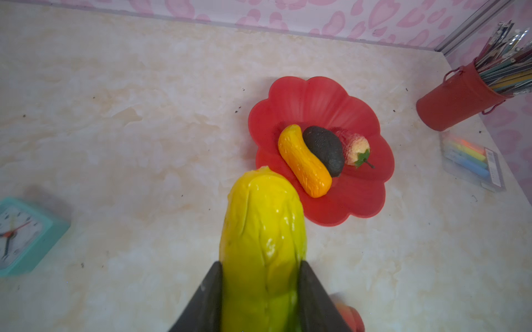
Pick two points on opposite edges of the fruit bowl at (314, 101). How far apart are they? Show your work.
Real size ≈ 24.6 cm
Edge pixels: (268, 93), (382, 206)
Apparent size = √((382 - 268)² + (206 - 93)²) = 161 px
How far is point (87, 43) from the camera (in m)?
0.330
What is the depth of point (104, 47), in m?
0.334
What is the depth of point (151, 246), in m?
0.248
